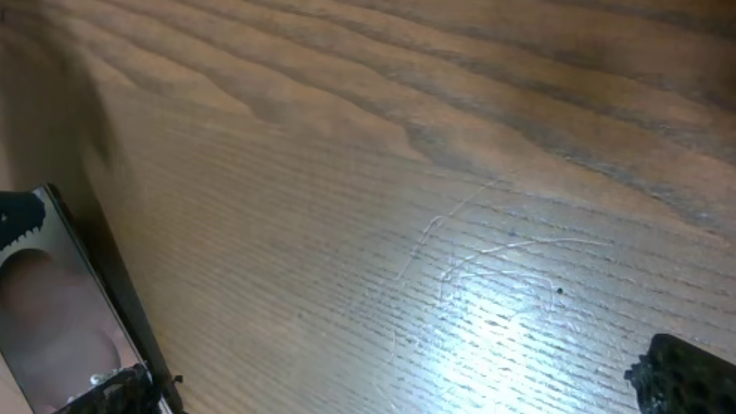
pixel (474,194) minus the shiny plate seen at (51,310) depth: -12 cm
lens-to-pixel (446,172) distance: 18 cm
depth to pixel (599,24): 15 cm
